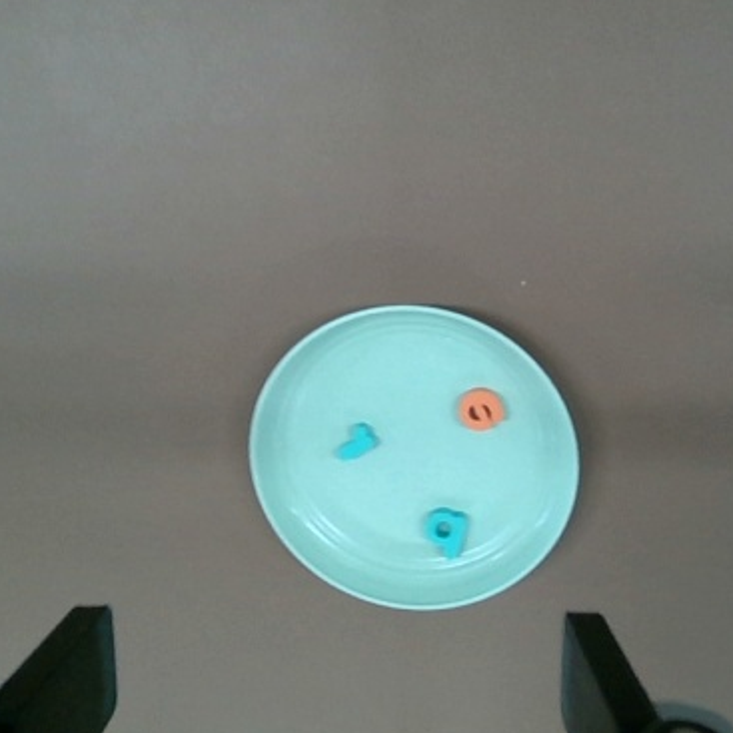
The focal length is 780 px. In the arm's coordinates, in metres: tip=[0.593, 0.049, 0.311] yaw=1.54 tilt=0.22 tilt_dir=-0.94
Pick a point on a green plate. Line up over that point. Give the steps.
Green plate: at (302, 504)
Going straight down, the gripper lands at: (461, 326)
Offset right in the image ≈ -0.103 m
Offset up in the image ≈ -0.125 m
Image right, in the arm's axes = (cos(yaw), sin(yaw)) = (cos(1.54), sin(1.54)) = (0.031, 1.000)
Image up, in the arm's axes = (-sin(yaw), cos(yaw)) = (-1.000, 0.031)
Move = offset right * image right + offset up * image up = -0.103 * (0.031, 1.000) + (-0.125) * (-1.000, 0.031) = (0.122, -0.107) m
New position = tip + move = (0.593, 0.049) + (0.122, -0.107) = (0.715, -0.058) m
Distance to move = sqrt(0.122^2 + (-0.107)^2) = 0.162 m
Lined up before moving (within 0.02 m)? 0.162 >= 0.02, so no
